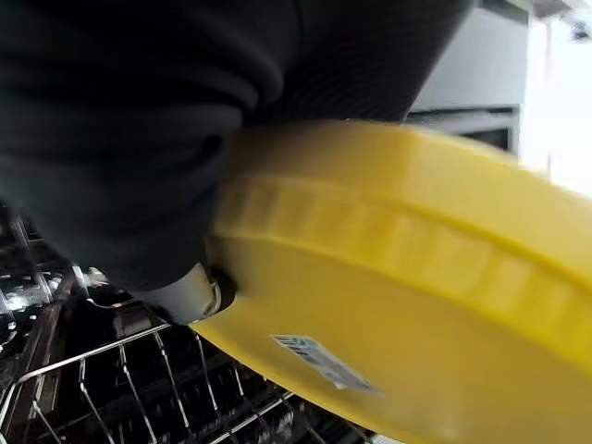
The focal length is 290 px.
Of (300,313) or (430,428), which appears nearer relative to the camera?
(300,313)

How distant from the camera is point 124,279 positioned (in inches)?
2.99

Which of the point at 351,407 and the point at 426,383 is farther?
the point at 351,407

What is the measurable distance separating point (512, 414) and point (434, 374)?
33 mm

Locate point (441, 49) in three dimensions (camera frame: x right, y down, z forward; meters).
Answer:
(0.037, -0.044, 0.068)

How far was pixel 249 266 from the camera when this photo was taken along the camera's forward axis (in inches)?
3.85

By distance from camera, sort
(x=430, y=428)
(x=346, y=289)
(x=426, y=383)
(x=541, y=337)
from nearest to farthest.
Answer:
1. (x=541, y=337)
2. (x=346, y=289)
3. (x=426, y=383)
4. (x=430, y=428)

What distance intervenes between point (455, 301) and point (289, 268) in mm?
43

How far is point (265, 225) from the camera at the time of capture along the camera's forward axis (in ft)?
0.250

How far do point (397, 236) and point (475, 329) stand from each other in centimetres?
3.2

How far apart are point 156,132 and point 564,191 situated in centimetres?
8.8

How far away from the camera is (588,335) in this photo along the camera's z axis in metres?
0.058

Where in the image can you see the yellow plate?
[398, 296]

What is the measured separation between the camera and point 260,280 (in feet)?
0.337

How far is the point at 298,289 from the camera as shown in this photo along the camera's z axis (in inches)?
3.75

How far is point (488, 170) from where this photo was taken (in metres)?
0.067

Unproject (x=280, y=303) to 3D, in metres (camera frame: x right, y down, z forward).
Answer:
(0.000, 0.026, 0.112)

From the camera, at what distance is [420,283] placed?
65mm
